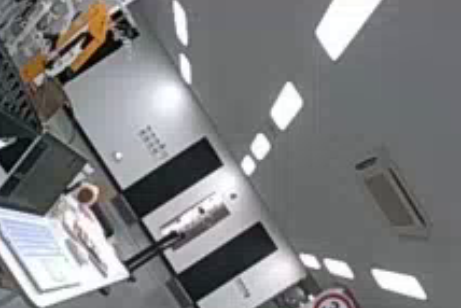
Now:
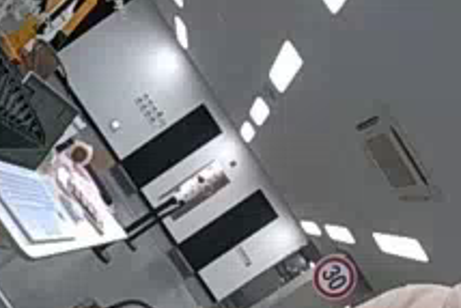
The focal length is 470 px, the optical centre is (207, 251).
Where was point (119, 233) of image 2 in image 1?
[122, 272]
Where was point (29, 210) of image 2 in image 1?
[36, 256]
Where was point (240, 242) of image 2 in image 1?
[239, 273]
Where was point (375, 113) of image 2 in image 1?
[374, 154]
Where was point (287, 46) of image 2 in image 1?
[289, 86]
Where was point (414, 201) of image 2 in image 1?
[412, 240]
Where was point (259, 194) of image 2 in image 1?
[259, 227]
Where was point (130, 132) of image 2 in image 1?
[132, 163]
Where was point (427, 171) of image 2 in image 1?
[425, 212]
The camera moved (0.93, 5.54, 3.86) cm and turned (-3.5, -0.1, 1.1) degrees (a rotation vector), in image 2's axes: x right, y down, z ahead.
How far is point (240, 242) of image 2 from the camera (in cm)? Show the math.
Match in image 1: (239, 273)
Lens distortion: small
With the camera's turn undone = (239, 273) rotated by (3.5, 0.1, -1.1) degrees = (240, 244)
Shift in y = 244 - 242 = 2 px, too small to triangulate
Depth ≈ 817.3 cm
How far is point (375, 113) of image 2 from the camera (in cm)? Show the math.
Match in image 1: (374, 154)
Lens distortion: small
With the camera's turn undone = (374, 154) rotated by (3.5, 0.1, -1.1) degrees = (375, 120)
Shift in y = 120 - 113 = 7 px, too small to triangulate
Depth ≈ 393.0 cm
